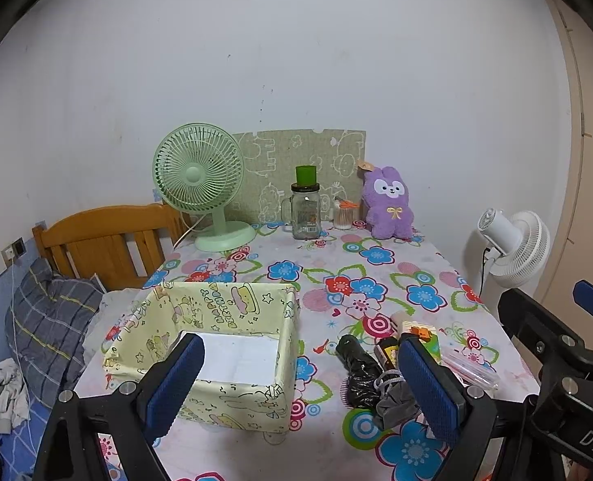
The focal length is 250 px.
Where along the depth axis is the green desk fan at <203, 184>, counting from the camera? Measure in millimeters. 514 mm.
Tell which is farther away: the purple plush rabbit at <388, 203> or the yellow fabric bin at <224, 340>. The purple plush rabbit.
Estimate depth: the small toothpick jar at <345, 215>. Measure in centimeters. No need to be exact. 70 cm.
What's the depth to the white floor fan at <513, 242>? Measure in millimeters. 594 mm.
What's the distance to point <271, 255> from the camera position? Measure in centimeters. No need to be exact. 59 cm.
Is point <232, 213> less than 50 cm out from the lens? No.
